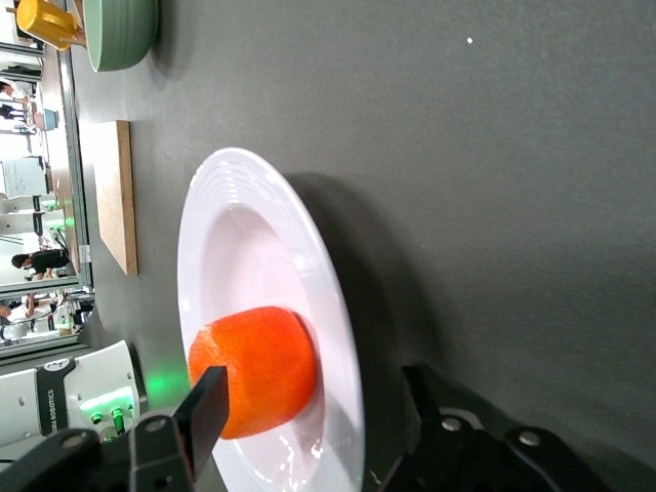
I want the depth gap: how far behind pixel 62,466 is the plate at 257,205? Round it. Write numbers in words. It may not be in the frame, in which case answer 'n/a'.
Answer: ten centimetres
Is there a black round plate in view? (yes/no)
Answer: no
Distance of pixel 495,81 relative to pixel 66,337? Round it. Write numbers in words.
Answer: one hundred fifty centimetres
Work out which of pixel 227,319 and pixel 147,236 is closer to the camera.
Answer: pixel 227,319
